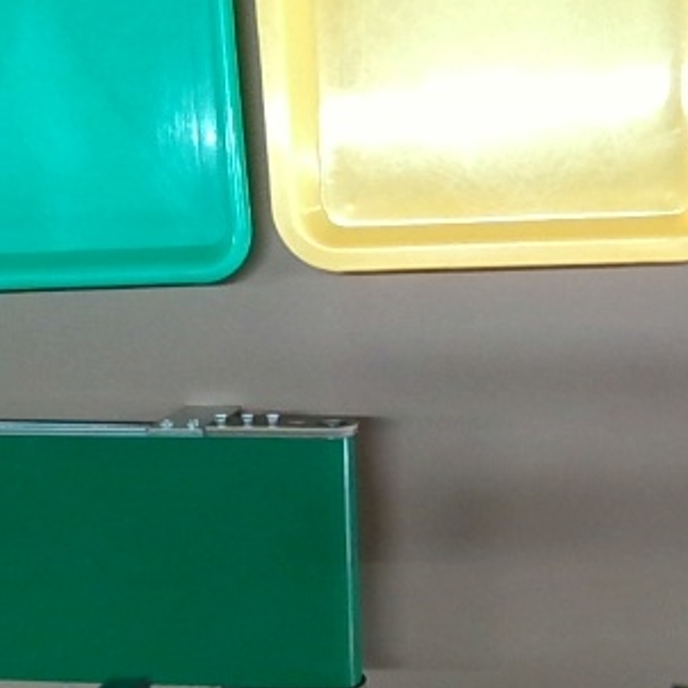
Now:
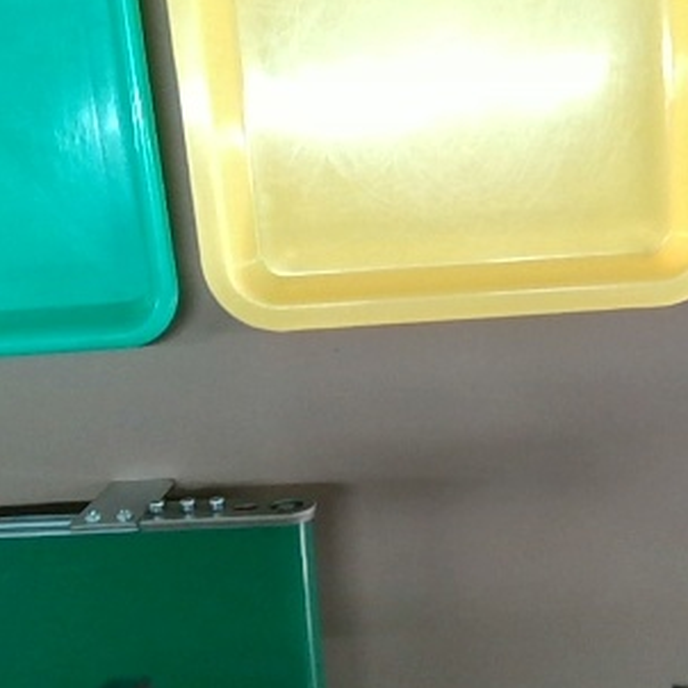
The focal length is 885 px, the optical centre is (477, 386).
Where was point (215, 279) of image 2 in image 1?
[282, 223]
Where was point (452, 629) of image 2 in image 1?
[480, 560]
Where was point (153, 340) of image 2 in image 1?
[227, 278]
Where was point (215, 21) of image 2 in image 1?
[294, 1]
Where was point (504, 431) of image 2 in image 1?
[535, 376]
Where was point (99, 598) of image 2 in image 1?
[167, 494]
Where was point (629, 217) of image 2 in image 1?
[655, 182]
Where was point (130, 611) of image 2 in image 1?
[193, 508]
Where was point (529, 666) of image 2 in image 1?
[551, 600]
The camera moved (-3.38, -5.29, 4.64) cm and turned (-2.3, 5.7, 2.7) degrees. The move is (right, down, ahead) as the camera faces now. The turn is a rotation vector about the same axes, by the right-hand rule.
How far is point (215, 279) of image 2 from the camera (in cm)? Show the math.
In image 1: (282, 223)
Lens distortion: small
With the camera's turn undone = (282, 223) rotated by (2.3, -5.7, -2.7) degrees = (177, 193)
Shift in y = 193 - 279 = -86 px
Pixels from centre = 193 - 386 = -193 px
Depth = (focal length * move down - pixels from centre * move ahead) / shift = (885 * (-5.29) - (-193) * 4.64) / (-86) = (-4681.65 - (-895.52)) / (-86) = -3786.13 / (-86) = 44.0 cm
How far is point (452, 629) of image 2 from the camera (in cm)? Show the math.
In image 1: (480, 560)
Lens distortion: small
With the camera's turn undone = (480, 560) rotated by (2.3, -5.7, -2.7) degrees = (399, 526)
Shift in y = 526 - 629 = -103 px
Pixels from centre = 526 - 386 = 140 px
Depth = (focal length * move down - pixels from centre * move ahead) / shift = (885 * (-5.29) - 140 * 4.64) / (-103) = (-4681.65 - 649.6) / (-103) = -5331.25 / (-103) = 51.8 cm
